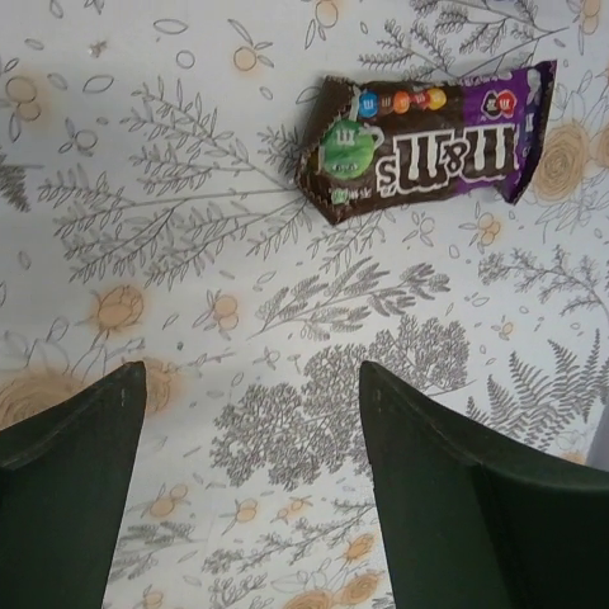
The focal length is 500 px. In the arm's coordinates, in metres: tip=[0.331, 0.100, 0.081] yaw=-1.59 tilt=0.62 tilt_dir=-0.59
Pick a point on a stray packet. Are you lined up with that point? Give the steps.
Stray packet: at (386, 145)
Going straight down, the gripper lands at: (194, 300)
Gap right in the image ≈ 0.074 m
Gap up in the image ≈ 0.062 m
Image right, in the arm's axes = (cos(yaw), sin(yaw)) = (cos(-1.59), sin(-1.59)) = (-0.019, -1.000)
Image up, in the arm's axes = (-sin(yaw), cos(yaw)) = (1.000, -0.019)
Move = gap right · image right + gap up · image up = 0.074 · (-0.019, -1.000) + 0.062 · (1.000, -0.019) = (0.061, -0.075) m
New position = tip + move = (0.331, 0.100) + (0.061, -0.075) = (0.392, 0.025) m
Length of the move = √(0.061² + (-0.075)²) = 0.097 m
Lined up (within 0.02 m)? 0.097 ≥ 0.02, so no
